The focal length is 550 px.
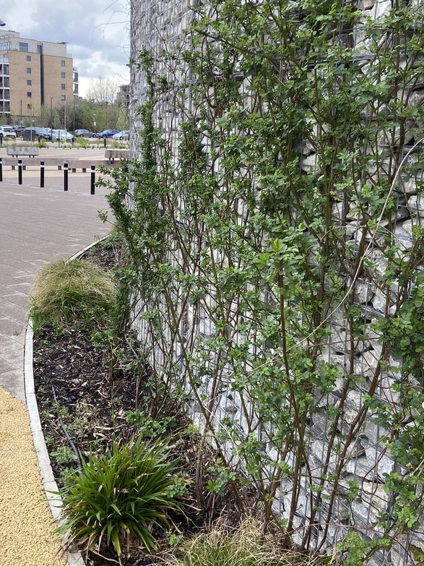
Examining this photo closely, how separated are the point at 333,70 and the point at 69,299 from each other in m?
3.83

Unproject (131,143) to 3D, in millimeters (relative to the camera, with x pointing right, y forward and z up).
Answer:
(-822, 5507, 1430)

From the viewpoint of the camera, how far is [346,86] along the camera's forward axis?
186 cm

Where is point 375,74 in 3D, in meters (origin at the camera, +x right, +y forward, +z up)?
(0.55, 1.81, 0.70)

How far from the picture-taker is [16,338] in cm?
489

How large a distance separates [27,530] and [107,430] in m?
0.90

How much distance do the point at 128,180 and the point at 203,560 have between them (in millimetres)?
2445

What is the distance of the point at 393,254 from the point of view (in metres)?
1.78

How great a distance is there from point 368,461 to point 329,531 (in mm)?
425

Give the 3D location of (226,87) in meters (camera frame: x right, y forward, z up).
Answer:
(0.07, 2.69, 0.98)

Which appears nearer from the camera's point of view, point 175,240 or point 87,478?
point 87,478

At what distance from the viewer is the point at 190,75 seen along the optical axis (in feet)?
10.4

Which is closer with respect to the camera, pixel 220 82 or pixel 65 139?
pixel 220 82

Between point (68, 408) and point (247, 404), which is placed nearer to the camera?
point (247, 404)

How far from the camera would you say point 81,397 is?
386 centimetres

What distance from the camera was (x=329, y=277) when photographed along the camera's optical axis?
209cm

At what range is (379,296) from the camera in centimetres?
194

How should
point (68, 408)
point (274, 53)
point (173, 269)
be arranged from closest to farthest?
1. point (274, 53)
2. point (173, 269)
3. point (68, 408)

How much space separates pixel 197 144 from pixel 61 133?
54.0 meters

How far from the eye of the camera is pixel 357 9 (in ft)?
6.12

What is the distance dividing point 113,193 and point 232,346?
1.71 m

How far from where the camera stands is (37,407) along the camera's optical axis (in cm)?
370

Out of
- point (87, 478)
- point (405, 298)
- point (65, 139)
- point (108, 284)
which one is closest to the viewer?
point (405, 298)
